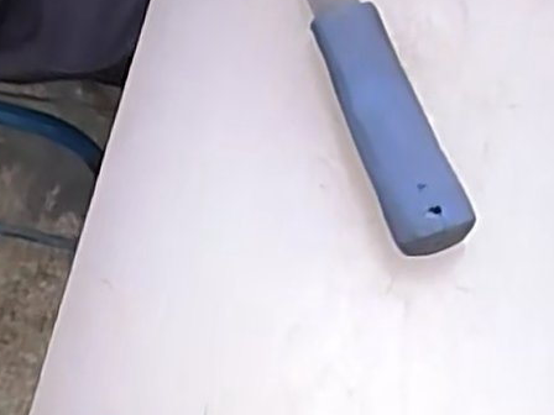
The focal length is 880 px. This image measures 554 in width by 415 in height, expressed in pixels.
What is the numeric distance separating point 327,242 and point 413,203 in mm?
44

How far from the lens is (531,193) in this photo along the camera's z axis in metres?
0.361

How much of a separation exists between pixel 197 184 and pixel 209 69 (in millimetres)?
55

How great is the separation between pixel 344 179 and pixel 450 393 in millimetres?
99

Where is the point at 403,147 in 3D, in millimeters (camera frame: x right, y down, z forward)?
(50, -23, 340)

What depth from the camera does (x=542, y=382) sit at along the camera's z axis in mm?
318

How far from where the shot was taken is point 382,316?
1.094 feet

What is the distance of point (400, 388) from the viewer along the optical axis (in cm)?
31.6

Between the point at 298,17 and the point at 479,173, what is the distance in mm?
105

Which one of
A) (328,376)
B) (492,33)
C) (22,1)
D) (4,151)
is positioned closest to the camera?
(328,376)

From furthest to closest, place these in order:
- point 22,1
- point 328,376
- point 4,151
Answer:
point 4,151
point 22,1
point 328,376

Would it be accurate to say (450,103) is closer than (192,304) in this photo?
No

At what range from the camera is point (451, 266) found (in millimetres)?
342

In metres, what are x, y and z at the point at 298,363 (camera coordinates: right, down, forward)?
(0.008, 0.057, 0.323)

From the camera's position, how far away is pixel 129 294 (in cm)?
34.2

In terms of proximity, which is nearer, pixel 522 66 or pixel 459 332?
pixel 459 332

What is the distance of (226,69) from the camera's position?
38.7cm

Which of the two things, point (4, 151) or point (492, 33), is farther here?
point (4, 151)

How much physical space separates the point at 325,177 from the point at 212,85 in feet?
0.219

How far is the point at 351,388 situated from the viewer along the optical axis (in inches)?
12.50

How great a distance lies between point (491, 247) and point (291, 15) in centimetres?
13.5

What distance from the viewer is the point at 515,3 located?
1.351 ft

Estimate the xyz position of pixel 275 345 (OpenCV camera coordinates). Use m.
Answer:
(0.000, 0.052, 0.330)
